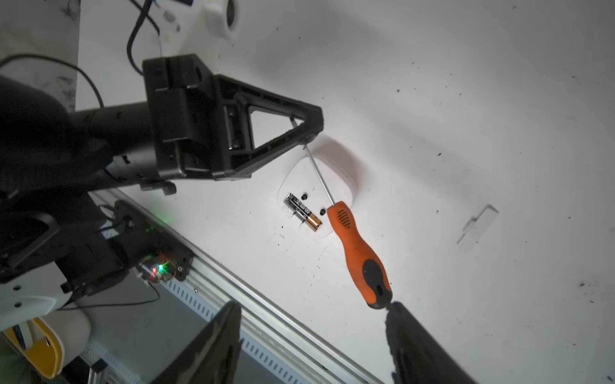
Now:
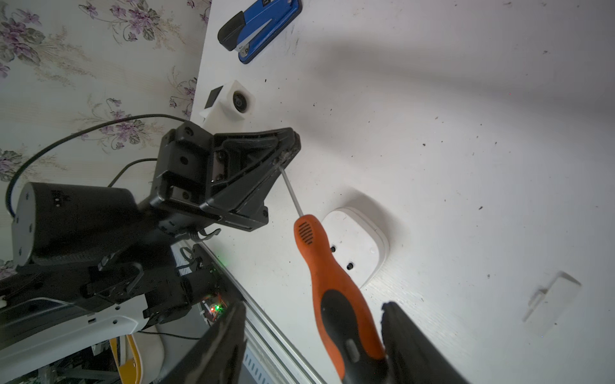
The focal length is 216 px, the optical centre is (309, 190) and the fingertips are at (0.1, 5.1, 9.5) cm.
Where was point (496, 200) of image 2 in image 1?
[450, 146]
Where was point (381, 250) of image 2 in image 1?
[353, 195]
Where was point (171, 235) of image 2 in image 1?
[118, 180]
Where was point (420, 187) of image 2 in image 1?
[389, 134]
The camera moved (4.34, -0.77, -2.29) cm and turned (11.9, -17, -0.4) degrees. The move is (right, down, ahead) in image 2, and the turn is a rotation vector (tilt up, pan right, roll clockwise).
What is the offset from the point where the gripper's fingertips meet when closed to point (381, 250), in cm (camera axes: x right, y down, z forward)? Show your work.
In image 1: (353, 195)
Lens distortion: small
Without the rotation = (353, 195) rotated by (-11.9, 17, 0.4) degrees = (429, 245)
Shift in x = 429 - 381 = 48 px
Pixels from centre = 429 - 309 = 120 px
Depth = (focal length · move right - pixels from centre · move ahead) / shift = (216 · 4.34 - 120 · (-2.29)) / 48 = (937.44 - (-274.8)) / 48 = 1212.24 / 48 = 25.3 cm
Right of the camera ≈ 8.5 cm
Down from the camera ≈ 6.5 cm
Offset = (right, down, depth) - fingertips = (8.5, 6.5, 25.3) - (0.1, 5.1, 9.5) = (8.4, 1.4, 15.8) cm
Between the fingers? no
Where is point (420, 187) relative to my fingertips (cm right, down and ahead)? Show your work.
In image 1: (389, 134)
Lens distortion: small
Without the rotation = (389, 134) rotated by (-11.9, 17, 0.4) degrees = (469, 176)
Shift in x = 469 - 420 = 49 px
Pixels from centre = 469 - 309 = 160 px
Depth = (focal length · move right - pixels from centre · move ahead) / shift = (216 · 4.34 - 160 · (-2.29)) / 49 = (937.44 - (-366.4)) / 49 = 1303.84 / 49 = 26.6 cm
Right of the camera = (x - centre x) · depth / focal length = (420 - 309) · 26.6 / 216 = 13.7 cm
Down from the camera = (y - centre y) · depth / focal length = (187 - 190) · 26.6 / 216 = -0.4 cm
Offset = (right, down, depth) - fingertips = (13.7, -0.4, 26.6) - (0.1, 5.1, 9.5) = (13.6, -5.5, 17.1) cm
Between the fingers? no
